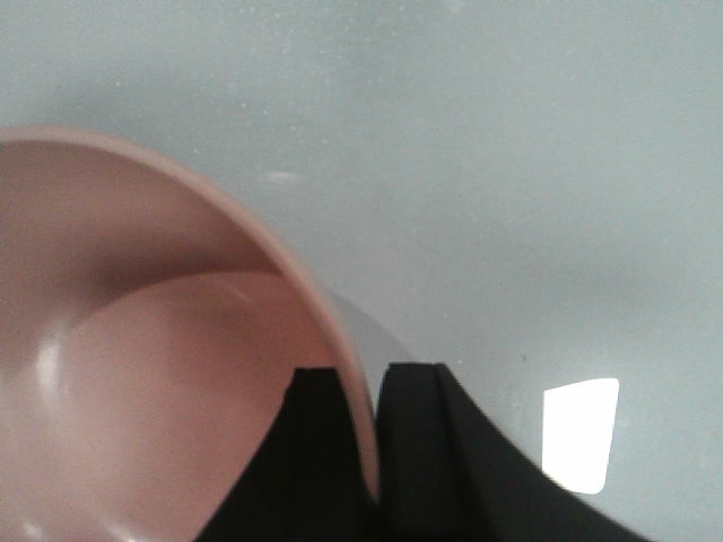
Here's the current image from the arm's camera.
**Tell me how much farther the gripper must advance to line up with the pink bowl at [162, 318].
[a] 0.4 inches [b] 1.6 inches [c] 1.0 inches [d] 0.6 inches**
b

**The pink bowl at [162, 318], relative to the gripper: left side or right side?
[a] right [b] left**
b

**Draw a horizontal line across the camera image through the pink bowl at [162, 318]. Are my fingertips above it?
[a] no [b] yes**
a

